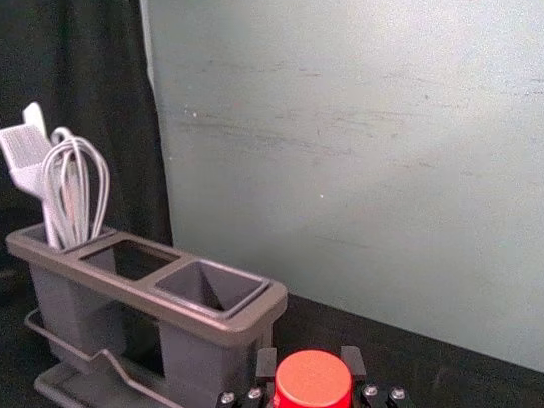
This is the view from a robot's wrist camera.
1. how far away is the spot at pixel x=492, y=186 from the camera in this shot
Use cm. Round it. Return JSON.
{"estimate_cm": 64}
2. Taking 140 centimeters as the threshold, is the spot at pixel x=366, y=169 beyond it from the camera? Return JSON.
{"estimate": false}
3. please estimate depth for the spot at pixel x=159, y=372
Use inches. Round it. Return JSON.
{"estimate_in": 16}
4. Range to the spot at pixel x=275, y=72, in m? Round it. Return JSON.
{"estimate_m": 0.77}
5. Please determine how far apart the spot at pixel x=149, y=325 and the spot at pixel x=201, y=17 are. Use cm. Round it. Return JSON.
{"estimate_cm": 63}
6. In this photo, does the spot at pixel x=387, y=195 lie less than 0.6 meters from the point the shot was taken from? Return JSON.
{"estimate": false}
